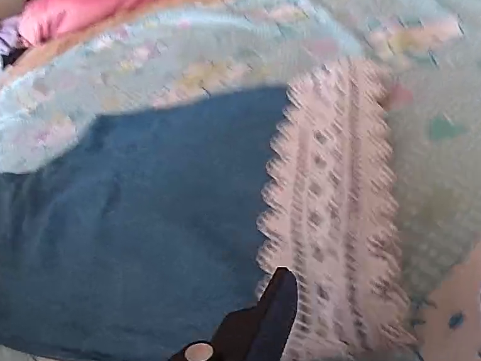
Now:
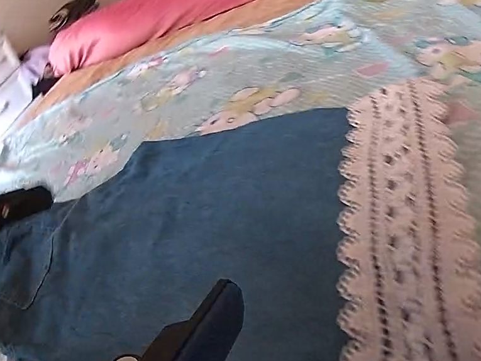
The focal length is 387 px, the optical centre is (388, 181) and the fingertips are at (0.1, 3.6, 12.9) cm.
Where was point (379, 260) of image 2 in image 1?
[300, 236]
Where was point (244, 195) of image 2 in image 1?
[183, 168]
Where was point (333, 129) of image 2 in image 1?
[272, 105]
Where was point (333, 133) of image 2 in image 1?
[271, 109]
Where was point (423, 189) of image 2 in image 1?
[348, 168]
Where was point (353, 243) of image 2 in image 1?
[277, 217]
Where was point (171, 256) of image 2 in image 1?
[113, 226]
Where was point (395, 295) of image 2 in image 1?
[313, 271]
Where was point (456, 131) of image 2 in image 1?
[393, 112]
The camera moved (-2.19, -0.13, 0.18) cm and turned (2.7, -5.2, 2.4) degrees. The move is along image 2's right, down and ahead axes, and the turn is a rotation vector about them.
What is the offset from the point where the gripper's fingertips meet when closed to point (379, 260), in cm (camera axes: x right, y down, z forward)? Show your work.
Match in image 1: (300, 236)
Lens distortion: small
Corrected for the turn = (300, 236) rotated by (-2.7, 5.2, -2.4) degrees = (338, 257)
Parallax in x = 338 - 379 = -41 px
Pixels from centre = 338 - 388 = -50 px
Depth = (focal length * move right - pixels from centre * move ahead) / parallax = (387 * (-2.19) - (-50) * 0.18) / (-41) = (-847.53 - (-9)) / (-41) = -838.53 / (-41) = 20.5 cm
Right of the camera = (x - centre x) * depth / focal length = (379 - 388) * 20.5 / 387 = -0.5 cm
Down from the camera = (y - centre y) * depth / focal length = (260 - 181) * 20.5 / 387 = 4.2 cm
Offset = (right, down, depth) - fingertips = (-0.5, 4.2, 20.5) - (0.1, 3.6, 12.9) = (-0.6, 0.6, 7.6) cm
Is that point where the fingertips would close? no
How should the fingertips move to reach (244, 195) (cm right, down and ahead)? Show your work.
Match in image 1: (183, 168)
Lens distortion: too large to triangulate
Depth: about 25.3 cm
Right of the camera: about -9.9 cm
Down from the camera: about 1.0 cm
Offset = (right, down, depth) - fingertips = (-9.9, 1.0, 25.3) - (0.1, 3.6, 12.9) = (-10.0, -2.6, 12.4) cm
Is that point where the fingertips would close? no
